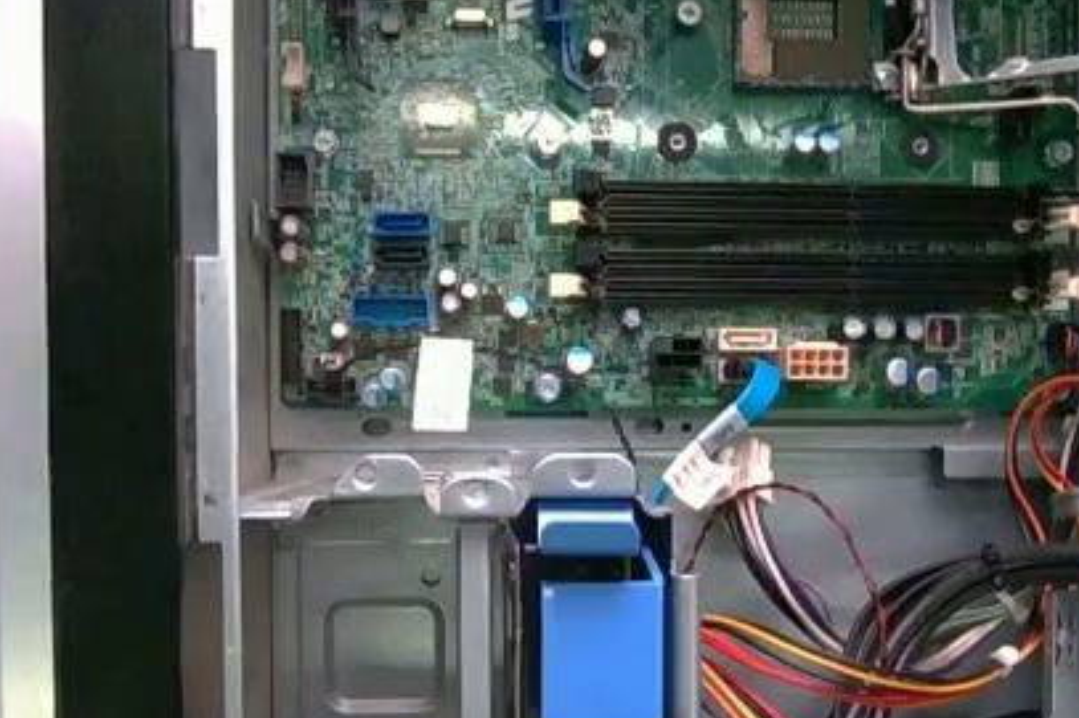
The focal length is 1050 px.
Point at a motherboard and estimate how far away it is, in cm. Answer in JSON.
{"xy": [605, 141], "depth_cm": 31.3}
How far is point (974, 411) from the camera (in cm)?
32.7
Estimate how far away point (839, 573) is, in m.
0.334
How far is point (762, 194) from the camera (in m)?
0.312
